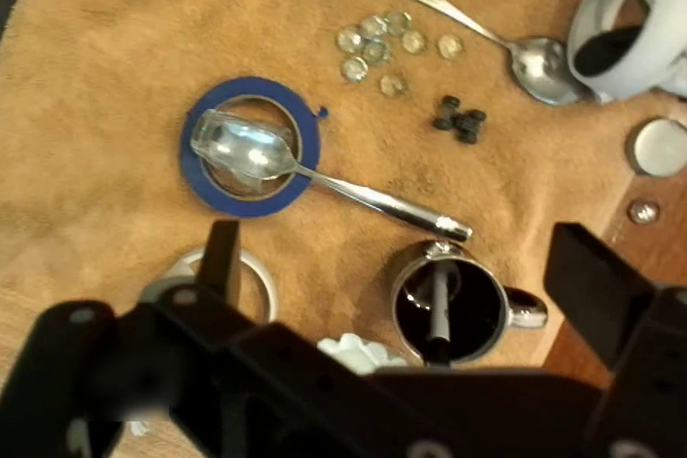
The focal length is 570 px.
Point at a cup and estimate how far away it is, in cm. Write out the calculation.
Location: (492, 307)
Edges: (434, 242), (487, 351)
Apparent size = sqrt((487 - 434)^2 + (351 - 242)^2) = 121 px
True size ≈ 7.7 cm
Distance = focal length * true size / apparent size = 570 * 7.7 / 121 = 36.3 cm
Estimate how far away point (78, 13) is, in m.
0.470
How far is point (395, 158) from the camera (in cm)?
44.3
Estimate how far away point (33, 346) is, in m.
0.099
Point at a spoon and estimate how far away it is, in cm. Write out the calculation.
Location: (233, 141)
Edges: (194, 130), (458, 221)
Apparent size = sqrt((458 - 194)^2 + (221 - 130)^2) = 279 px
True size ≈ 20.9 cm
Distance = focal length * true size / apparent size = 570 * 20.9 / 279 = 42.7 cm
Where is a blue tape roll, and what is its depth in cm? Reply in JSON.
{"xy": [250, 86], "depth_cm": 43.2}
